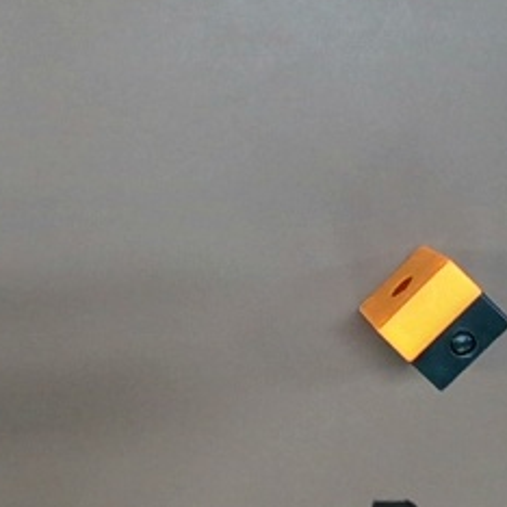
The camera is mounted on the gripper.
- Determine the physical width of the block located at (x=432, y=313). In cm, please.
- Close to 8.7 centimetres.
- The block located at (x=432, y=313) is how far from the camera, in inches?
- Around 23.1 inches.
